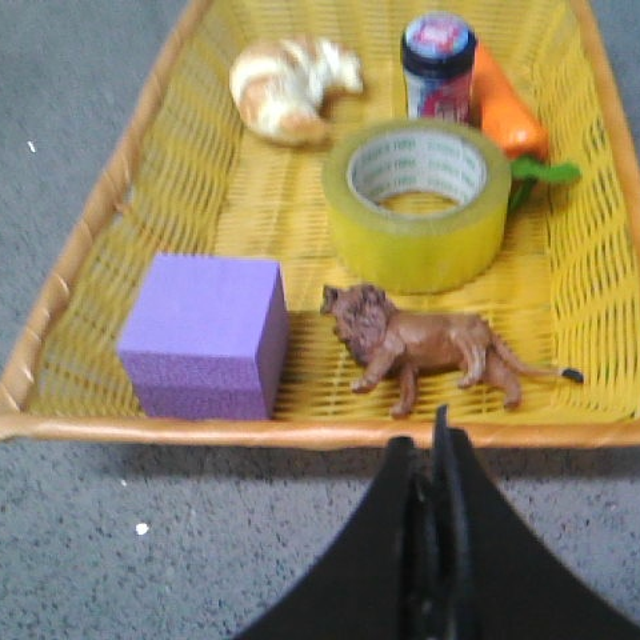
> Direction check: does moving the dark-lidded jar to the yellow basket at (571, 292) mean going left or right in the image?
Right.
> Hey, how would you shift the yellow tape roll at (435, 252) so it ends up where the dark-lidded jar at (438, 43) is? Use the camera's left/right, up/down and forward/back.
Right 0.3 cm, up 13.6 cm, forward 5.9 cm.
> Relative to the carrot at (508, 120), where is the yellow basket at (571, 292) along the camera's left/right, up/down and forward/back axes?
Right 2.5 cm, down 11.5 cm, back 6.9 cm.
